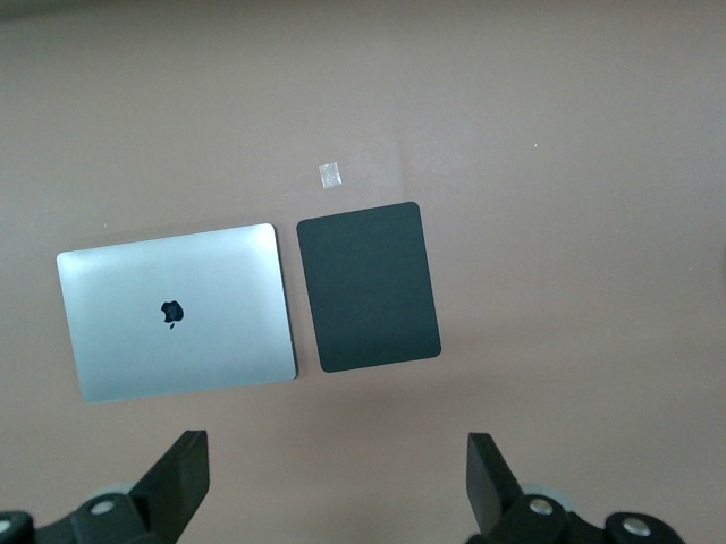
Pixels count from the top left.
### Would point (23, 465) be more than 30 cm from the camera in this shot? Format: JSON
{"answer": true}

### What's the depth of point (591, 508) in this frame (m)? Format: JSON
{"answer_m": 0.589}

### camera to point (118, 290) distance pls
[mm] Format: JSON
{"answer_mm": 591}

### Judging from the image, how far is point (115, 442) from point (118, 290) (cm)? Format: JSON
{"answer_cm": 21.9}

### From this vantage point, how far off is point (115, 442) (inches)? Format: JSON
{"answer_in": 24.3}

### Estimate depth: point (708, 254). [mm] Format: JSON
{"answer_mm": 554}

